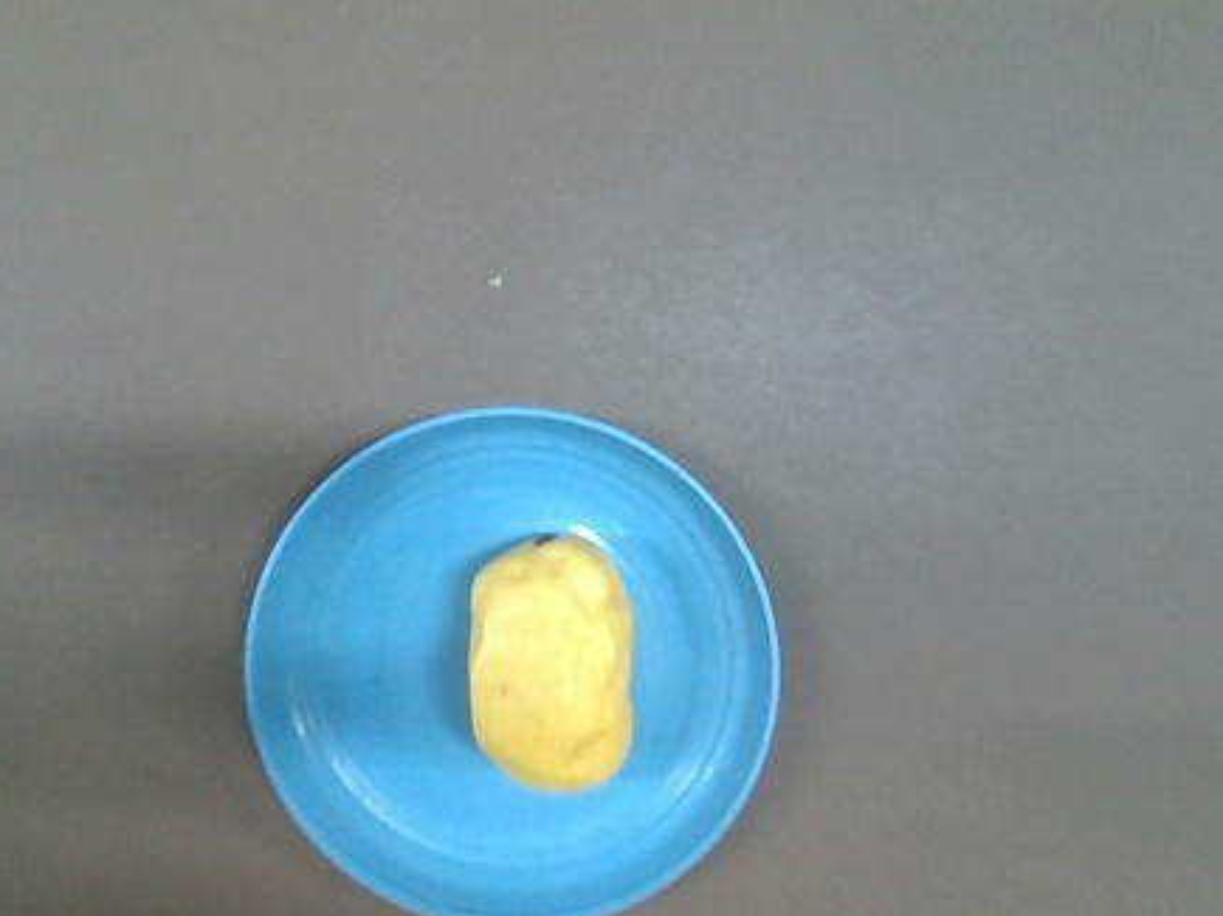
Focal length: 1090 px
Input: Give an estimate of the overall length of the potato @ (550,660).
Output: 8.8 cm.
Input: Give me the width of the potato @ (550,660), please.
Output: 5.6 cm.
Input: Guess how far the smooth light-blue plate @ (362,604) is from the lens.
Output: 41.4 cm.
